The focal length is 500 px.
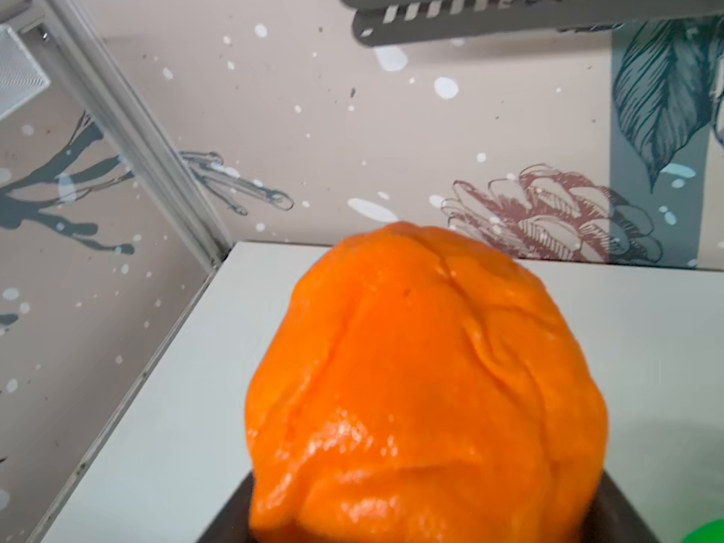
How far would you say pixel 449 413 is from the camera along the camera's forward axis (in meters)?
0.077

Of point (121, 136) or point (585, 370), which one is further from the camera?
point (121, 136)

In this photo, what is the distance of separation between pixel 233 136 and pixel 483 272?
0.585 m

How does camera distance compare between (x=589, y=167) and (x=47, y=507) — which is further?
(x=47, y=507)

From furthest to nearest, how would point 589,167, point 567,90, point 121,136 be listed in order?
1. point 121,136
2. point 589,167
3. point 567,90

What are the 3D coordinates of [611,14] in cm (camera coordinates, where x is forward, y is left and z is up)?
(22.0, -12.3, 11.8)

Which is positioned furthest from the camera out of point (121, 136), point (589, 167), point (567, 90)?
point (121, 136)

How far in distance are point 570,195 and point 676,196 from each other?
0.102 m

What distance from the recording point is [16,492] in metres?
0.609

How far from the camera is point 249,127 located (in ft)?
1.983

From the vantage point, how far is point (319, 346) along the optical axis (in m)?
0.085

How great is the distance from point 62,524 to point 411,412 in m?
0.603

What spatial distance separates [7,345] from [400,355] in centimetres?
62.2

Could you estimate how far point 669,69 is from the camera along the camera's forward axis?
1.223 ft

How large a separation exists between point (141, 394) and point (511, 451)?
2.054ft

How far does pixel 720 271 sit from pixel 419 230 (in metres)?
0.519

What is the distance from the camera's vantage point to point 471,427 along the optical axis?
0.077m

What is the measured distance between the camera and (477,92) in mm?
458

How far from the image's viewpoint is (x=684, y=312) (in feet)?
1.514

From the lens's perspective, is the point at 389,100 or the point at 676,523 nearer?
the point at 676,523

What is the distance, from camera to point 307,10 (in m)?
0.463

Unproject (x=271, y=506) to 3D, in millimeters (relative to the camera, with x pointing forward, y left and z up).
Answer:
(82, 13, -32)

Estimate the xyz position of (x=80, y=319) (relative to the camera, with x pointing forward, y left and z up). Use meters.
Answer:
(0.645, 0.322, -0.048)
